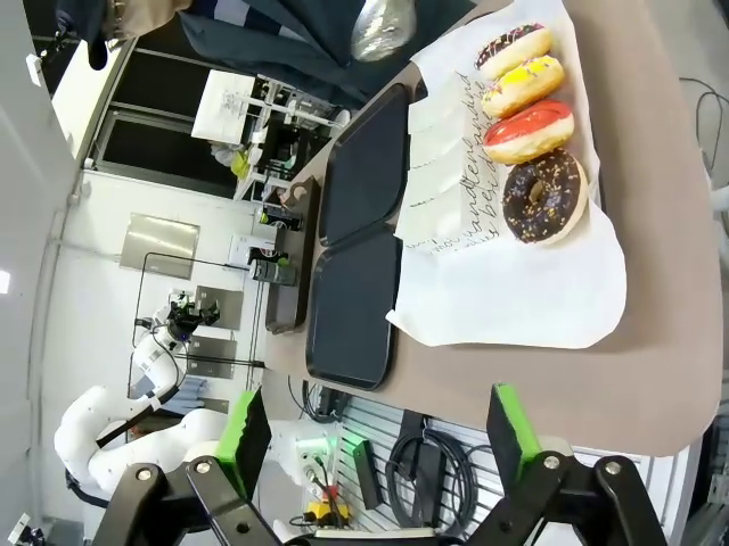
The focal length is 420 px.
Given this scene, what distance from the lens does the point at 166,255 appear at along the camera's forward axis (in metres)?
3.23

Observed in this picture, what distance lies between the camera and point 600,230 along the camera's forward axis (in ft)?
1.00

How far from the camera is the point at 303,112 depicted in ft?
9.93

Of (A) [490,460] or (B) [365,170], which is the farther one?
(B) [365,170]

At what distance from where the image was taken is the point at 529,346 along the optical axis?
383 mm

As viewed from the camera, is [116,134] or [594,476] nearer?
[594,476]

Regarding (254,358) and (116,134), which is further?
(254,358)

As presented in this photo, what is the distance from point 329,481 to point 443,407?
2.007ft

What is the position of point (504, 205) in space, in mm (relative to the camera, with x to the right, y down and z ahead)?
(145, -80, 392)

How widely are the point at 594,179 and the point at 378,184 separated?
1.429 ft

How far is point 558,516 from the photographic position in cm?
8.7

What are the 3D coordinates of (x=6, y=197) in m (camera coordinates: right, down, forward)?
(-1.955, -0.492, 1.668)

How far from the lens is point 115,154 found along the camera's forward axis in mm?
2814

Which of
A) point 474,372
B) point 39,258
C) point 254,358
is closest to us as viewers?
point 474,372

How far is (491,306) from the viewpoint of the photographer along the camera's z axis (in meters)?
0.42

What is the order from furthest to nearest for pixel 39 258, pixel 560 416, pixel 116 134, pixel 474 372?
pixel 116 134
pixel 39 258
pixel 474 372
pixel 560 416

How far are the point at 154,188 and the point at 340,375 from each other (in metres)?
3.10

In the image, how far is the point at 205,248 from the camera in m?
3.44

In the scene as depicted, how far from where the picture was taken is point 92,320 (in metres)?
2.86

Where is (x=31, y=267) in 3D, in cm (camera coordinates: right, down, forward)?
(-220.1, -12.2, 218.3)

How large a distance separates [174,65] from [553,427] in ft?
12.31

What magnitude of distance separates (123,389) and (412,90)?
331.5 cm

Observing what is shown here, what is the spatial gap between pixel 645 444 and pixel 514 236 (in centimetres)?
24.3
